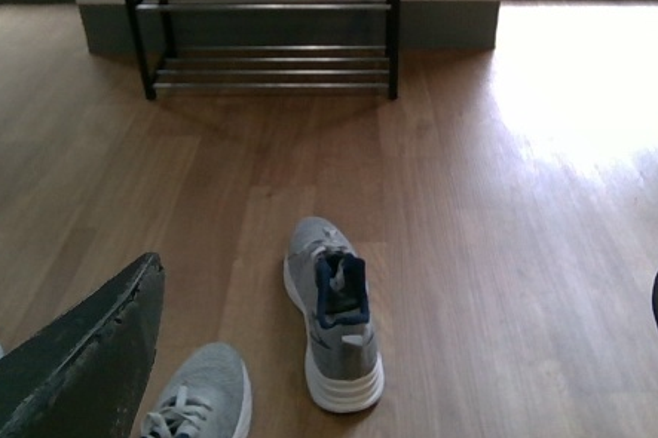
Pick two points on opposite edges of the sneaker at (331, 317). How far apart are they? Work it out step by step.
True size ≈ 23.1 cm
Edge pixels: (315, 218), (348, 412)
Size in the image = √((348 − 315)² + (412 − 218)²) = 197 px
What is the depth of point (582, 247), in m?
0.808
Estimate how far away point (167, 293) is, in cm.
74.1
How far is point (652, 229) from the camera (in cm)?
83.8
